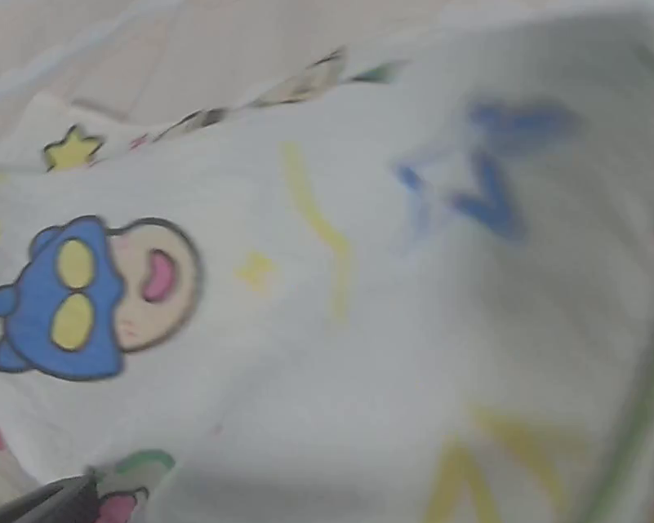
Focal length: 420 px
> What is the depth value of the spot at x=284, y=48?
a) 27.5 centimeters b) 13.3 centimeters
b
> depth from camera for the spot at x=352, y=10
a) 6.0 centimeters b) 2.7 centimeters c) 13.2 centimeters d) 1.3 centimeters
c
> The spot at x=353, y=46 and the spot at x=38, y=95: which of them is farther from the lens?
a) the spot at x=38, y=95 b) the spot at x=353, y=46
a
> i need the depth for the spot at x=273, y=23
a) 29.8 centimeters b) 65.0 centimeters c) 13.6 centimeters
c
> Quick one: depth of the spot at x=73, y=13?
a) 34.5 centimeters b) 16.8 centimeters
b
